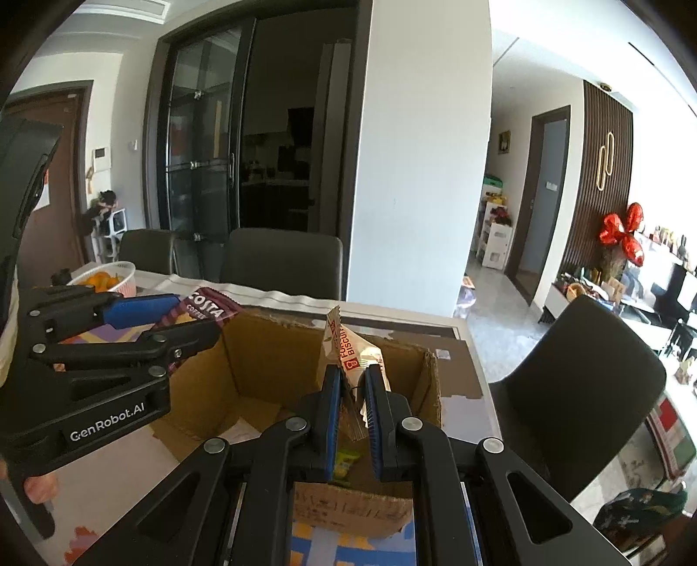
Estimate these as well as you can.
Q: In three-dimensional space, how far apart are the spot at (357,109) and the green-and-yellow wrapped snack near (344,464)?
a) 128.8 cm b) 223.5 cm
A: a)
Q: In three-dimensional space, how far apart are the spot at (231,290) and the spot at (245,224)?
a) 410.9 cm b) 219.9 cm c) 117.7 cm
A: c)
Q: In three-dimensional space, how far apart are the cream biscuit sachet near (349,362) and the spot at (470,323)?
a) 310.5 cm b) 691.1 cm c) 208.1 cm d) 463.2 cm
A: c)
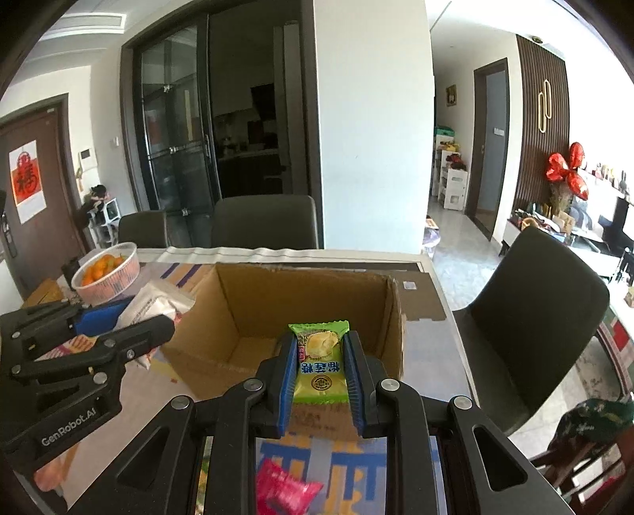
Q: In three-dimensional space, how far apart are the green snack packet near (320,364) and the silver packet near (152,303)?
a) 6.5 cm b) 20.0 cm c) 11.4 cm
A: c)
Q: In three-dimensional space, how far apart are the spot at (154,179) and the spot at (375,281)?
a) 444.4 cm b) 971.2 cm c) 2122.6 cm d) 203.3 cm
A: d)
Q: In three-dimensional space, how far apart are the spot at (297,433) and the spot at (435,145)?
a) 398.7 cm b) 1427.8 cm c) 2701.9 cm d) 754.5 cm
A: a)
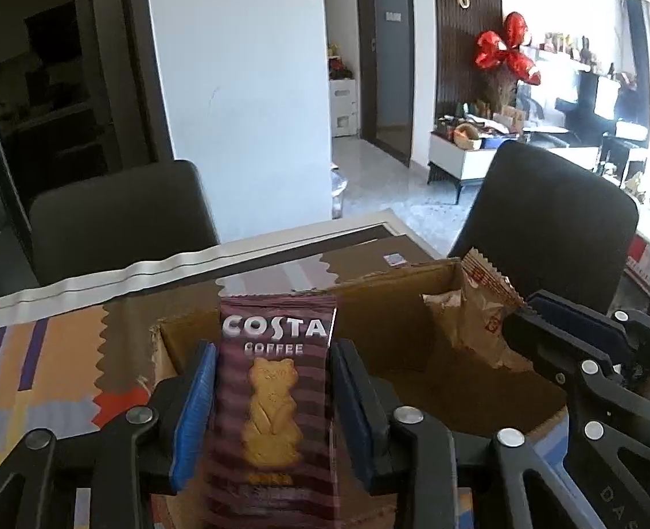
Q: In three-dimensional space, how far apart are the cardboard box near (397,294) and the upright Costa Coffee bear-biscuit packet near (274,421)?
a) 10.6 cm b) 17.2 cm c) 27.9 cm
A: b)
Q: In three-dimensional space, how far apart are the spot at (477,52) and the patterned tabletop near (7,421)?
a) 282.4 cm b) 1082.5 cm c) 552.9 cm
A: a)
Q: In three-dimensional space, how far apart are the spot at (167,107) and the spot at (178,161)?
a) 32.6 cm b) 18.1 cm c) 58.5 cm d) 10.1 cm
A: c)
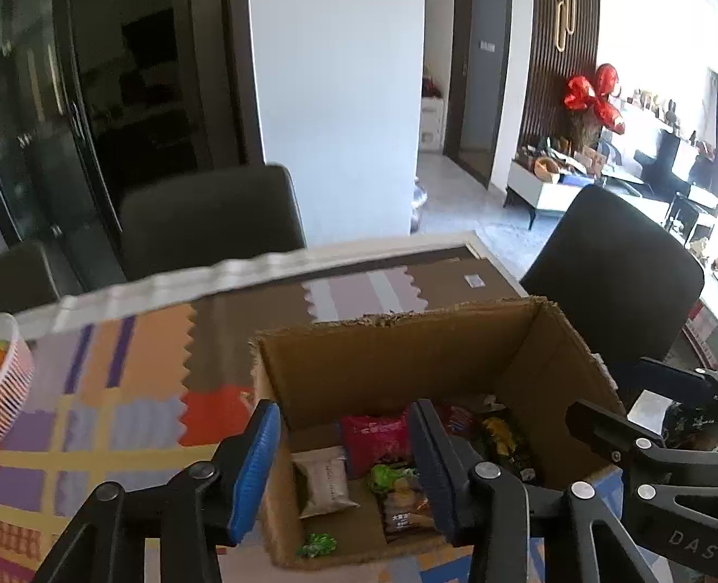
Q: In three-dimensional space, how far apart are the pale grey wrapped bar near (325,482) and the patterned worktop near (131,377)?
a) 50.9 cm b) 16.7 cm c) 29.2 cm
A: c)
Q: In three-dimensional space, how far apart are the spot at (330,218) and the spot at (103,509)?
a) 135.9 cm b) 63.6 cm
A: a)
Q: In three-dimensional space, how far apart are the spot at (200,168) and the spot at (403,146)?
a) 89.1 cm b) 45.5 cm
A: a)
